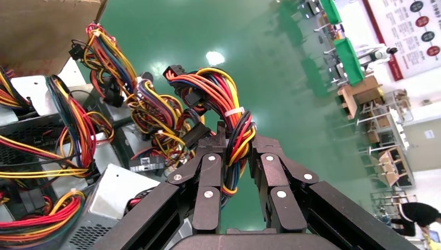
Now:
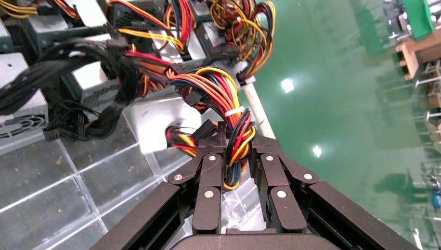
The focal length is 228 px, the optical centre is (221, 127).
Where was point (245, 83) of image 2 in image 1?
hidden
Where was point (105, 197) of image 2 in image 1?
out of view
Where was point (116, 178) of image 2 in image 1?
out of view
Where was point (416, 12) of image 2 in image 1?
[349, 63]
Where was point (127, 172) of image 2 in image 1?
out of view
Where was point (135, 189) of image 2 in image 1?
out of view
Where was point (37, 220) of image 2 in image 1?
out of view
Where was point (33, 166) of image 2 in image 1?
out of view
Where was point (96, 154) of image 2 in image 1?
out of view
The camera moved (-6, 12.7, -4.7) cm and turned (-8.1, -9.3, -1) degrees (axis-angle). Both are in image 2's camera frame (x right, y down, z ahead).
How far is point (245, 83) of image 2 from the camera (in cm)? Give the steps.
In image 1: hidden, so can't triangulate
Depth ≈ 44.0 cm
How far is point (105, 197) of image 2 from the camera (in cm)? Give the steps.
In image 1: out of view, so can't triangulate
Depth ≈ 39.2 cm
